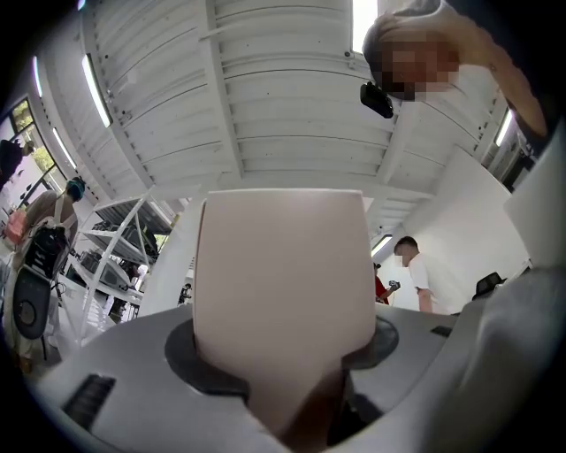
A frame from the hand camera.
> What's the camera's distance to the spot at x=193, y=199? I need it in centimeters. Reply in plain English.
Close to 150 cm.
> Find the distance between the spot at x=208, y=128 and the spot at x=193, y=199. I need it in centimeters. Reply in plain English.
The distance is about 93 cm.
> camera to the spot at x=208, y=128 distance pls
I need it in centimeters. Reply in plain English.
Approximately 134 cm.
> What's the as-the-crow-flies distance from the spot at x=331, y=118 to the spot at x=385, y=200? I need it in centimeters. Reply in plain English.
Straight line: 143 cm.
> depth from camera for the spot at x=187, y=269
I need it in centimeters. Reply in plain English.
Maybe 119 cm.
